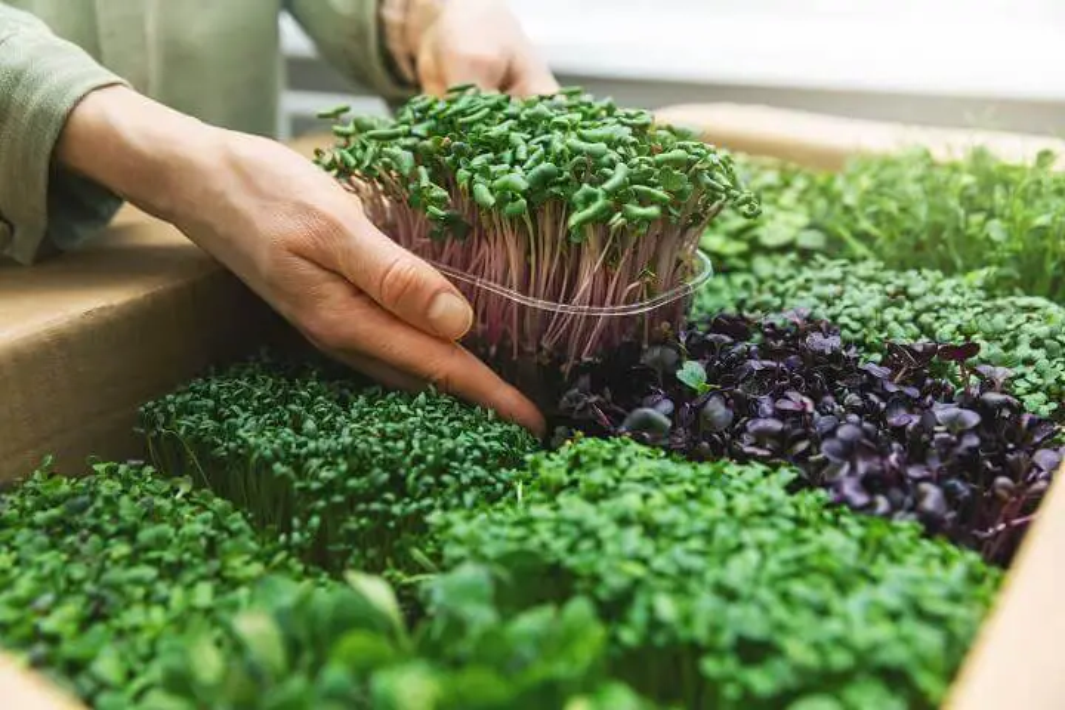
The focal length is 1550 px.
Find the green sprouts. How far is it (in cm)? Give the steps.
Location: (542, 209)
Opposite edges: (317, 156), (755, 215)
Size in the image = sqrt((755 - 317)^2 + (215 - 156)^2) = 442 px
Physical size ≈ 15.5 cm
Depth = focal length * physical size / size in the image = 1550 * 15.5 / 442 = 54.4 cm
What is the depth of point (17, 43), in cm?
53.5
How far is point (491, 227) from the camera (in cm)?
54.1
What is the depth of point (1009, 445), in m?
0.49
